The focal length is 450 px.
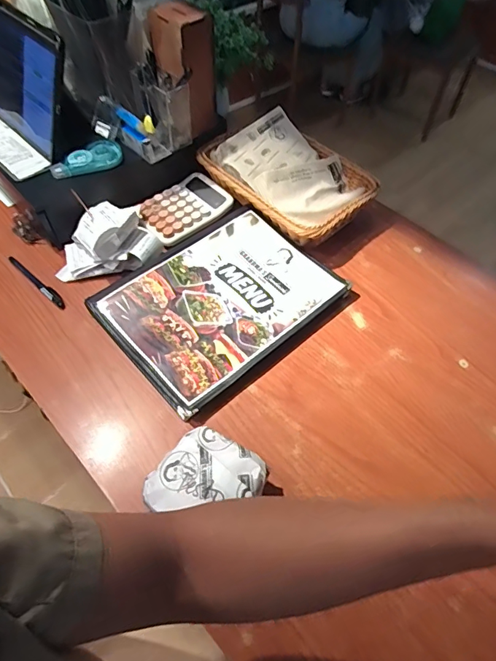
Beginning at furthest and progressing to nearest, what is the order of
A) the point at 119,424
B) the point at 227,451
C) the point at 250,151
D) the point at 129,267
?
the point at 250,151
the point at 129,267
the point at 119,424
the point at 227,451

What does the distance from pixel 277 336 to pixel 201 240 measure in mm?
208

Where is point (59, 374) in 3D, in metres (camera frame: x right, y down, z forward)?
(-0.256, 0.060, 0.613)

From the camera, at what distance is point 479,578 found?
46.2 centimetres

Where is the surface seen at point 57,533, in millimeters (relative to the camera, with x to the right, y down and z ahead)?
(-106, 113, 249)

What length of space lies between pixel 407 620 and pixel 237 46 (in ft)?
2.958

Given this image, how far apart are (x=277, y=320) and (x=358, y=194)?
0.272 metres

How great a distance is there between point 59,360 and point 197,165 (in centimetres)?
40.9

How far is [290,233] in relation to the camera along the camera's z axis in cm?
70.8

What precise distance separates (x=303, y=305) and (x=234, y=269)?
0.403 feet

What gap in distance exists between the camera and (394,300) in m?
0.696

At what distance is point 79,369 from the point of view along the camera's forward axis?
61.3 centimetres

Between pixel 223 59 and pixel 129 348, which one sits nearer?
pixel 129 348

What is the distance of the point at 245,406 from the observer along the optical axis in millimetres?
582

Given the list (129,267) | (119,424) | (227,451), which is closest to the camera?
(227,451)

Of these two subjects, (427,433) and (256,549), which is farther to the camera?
(427,433)

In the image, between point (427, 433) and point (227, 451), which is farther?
point (427, 433)

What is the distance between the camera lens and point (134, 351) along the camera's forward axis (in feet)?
1.983

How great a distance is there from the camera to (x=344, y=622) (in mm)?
446

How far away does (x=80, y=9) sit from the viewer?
643mm

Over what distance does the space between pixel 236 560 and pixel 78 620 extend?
3.72 inches

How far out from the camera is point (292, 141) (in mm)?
793

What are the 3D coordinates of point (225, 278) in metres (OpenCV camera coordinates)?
(-0.034, -0.080, 0.687)
